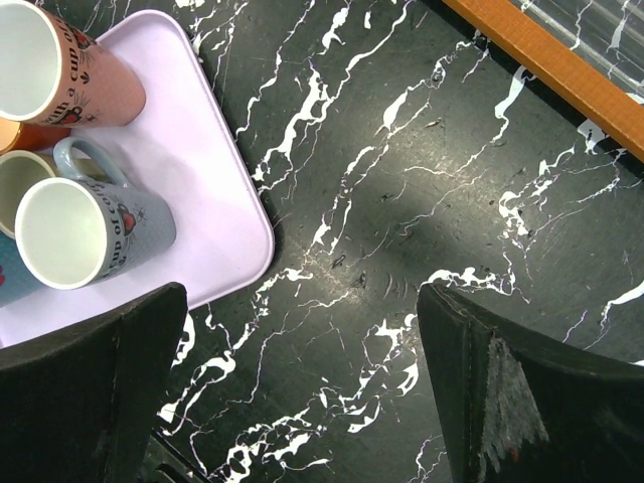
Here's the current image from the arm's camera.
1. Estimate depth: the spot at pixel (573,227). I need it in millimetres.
259 mm
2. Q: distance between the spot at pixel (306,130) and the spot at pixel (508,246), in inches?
6 in
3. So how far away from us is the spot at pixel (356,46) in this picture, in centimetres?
27 cm
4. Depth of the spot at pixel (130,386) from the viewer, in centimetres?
10 cm
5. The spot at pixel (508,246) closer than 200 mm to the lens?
No
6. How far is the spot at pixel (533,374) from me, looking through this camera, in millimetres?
73 mm
